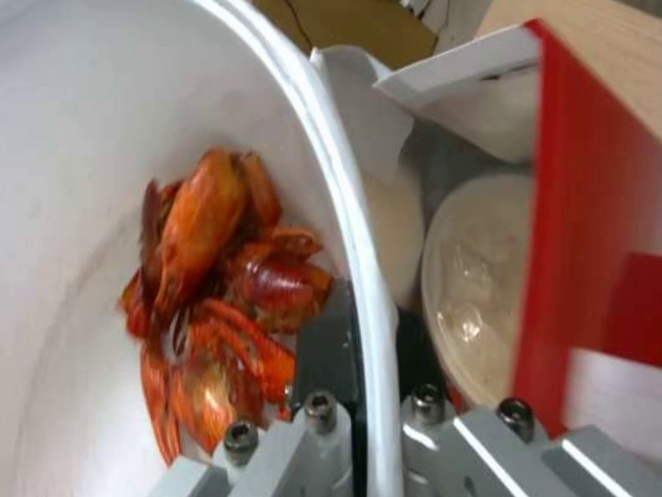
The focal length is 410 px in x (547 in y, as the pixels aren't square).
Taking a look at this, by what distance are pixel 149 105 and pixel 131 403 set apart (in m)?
0.103

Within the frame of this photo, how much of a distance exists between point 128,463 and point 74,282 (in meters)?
0.072

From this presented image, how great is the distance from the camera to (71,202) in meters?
0.192

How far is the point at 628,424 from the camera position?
16.9 centimetres

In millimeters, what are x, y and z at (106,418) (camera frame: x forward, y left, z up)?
(191, 107, -61)

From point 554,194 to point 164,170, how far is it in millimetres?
175

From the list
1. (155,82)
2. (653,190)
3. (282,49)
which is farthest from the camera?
(653,190)

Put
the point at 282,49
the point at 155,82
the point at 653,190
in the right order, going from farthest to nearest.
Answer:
1. the point at 653,190
2. the point at 155,82
3. the point at 282,49

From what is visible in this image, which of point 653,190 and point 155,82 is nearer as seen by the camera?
point 155,82

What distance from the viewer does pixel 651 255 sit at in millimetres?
227

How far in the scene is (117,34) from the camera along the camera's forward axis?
15.6 centimetres

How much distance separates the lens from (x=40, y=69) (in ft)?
0.526

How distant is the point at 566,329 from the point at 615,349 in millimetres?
46

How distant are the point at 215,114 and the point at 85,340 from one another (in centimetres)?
11.0

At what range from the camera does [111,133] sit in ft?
0.604

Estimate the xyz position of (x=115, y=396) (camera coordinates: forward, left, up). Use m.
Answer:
(0.194, 0.104, -0.053)

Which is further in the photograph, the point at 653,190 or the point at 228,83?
the point at 653,190

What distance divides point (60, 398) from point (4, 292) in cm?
4.5

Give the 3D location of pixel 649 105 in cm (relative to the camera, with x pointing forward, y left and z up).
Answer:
(41.0, -30.7, 10.3)

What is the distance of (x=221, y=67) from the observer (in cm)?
15.4

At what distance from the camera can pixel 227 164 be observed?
171 mm

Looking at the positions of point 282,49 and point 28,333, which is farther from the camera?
point 28,333

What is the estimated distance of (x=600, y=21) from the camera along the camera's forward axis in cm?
46.9
